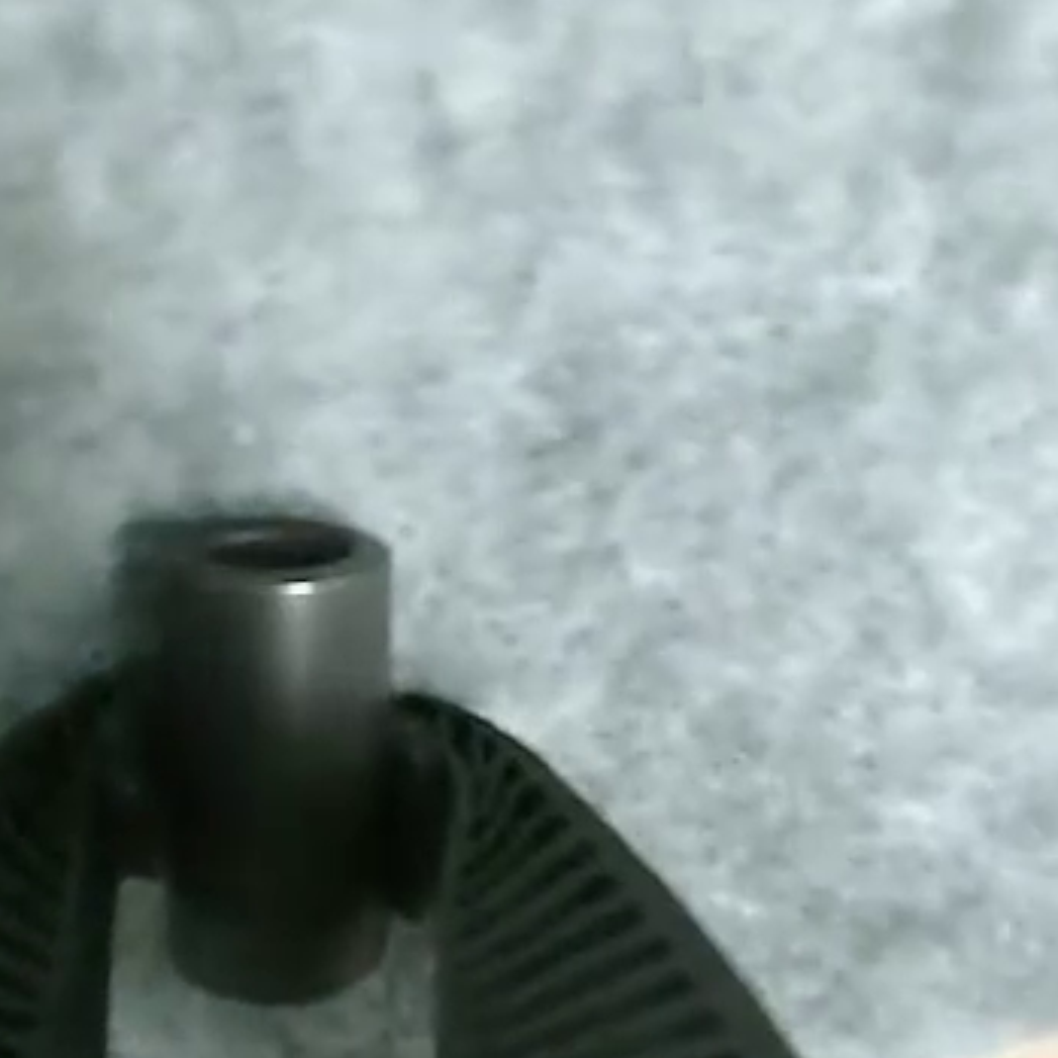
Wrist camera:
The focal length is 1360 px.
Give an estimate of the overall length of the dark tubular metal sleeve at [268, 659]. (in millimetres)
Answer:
41 millimetres.
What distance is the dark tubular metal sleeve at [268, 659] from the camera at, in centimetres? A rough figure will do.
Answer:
11 centimetres.
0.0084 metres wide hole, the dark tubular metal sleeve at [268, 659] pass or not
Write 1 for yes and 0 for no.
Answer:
0
